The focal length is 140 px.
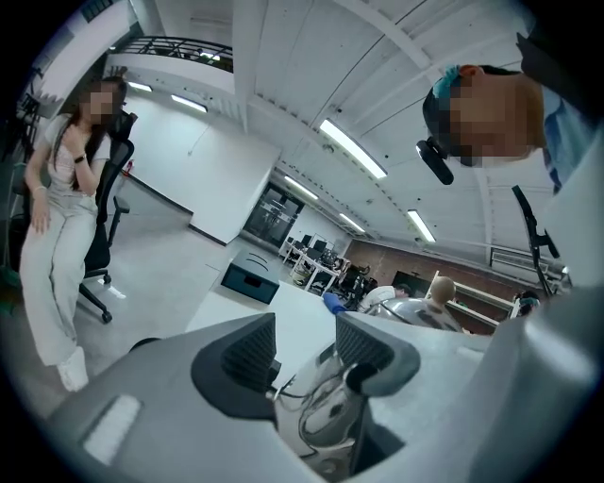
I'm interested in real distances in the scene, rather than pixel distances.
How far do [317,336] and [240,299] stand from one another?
235 mm

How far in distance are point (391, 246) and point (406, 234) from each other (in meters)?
0.687

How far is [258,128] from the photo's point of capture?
2747mm

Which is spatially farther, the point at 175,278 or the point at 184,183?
the point at 184,183

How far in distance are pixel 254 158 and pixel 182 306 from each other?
3303 mm

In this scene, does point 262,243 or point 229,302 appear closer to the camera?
point 229,302

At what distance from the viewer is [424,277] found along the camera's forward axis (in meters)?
3.239

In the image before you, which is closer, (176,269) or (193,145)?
(176,269)

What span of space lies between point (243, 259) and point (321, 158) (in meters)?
3.135

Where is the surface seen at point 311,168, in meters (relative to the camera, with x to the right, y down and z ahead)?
(0.204, -1.959, 3.476)

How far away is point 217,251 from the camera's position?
259.6 centimetres

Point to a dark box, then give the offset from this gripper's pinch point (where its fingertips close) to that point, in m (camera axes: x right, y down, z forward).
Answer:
(249, 280), offset (-0.160, 0.051, 0.266)

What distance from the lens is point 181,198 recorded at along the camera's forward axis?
2614mm

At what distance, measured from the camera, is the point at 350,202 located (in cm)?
415.4

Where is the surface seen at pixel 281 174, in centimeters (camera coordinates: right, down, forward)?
(-71.9, -219.8, 430.4)

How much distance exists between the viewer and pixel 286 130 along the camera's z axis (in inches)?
96.85

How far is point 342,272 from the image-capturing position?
3824 mm

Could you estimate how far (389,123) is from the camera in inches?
52.37
